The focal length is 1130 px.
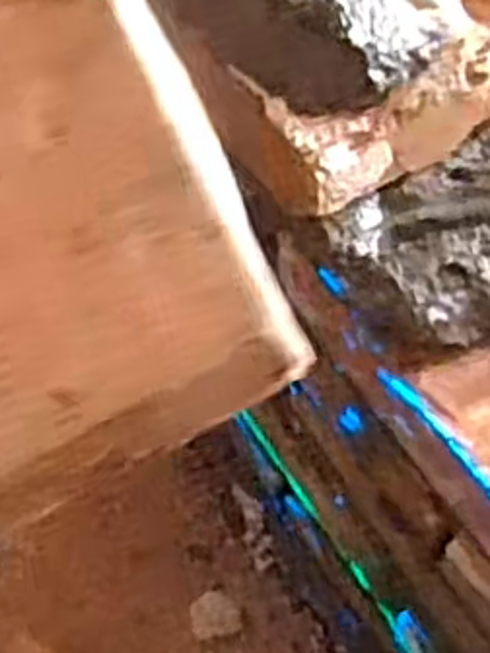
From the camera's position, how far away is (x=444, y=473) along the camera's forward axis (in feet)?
1.587

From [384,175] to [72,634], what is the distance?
41.9 centimetres

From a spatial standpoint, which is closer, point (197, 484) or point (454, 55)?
point (454, 55)

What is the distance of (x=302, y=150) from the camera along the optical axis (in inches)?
17.90

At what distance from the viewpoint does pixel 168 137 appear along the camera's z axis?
12.49 inches

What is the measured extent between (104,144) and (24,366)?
0.068 metres

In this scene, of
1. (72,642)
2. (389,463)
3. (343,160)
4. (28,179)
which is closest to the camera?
(28,179)

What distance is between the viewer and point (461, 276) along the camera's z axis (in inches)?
18.27

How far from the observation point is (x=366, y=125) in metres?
0.459

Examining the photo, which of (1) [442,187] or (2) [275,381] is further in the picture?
(1) [442,187]

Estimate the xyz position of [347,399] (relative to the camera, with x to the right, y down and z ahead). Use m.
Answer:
(0.048, 0.034, 0.545)

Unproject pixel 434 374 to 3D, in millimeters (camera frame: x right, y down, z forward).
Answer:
(76, 19, 465)

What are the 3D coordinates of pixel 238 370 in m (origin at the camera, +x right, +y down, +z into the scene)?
(-0.002, 0.012, 0.313)

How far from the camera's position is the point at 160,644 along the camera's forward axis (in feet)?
2.536

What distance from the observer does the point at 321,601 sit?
2.588 ft

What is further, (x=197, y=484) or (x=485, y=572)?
(x=197, y=484)

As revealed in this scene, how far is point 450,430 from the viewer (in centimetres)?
45.6

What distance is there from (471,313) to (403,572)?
196 millimetres

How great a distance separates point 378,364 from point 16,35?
21.8cm

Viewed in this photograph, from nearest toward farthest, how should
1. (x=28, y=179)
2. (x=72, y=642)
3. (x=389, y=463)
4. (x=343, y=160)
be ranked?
(x=28, y=179)
(x=343, y=160)
(x=389, y=463)
(x=72, y=642)

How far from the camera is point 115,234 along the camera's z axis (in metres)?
0.318

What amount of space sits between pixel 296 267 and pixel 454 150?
0.089m

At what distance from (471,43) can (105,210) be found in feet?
0.734
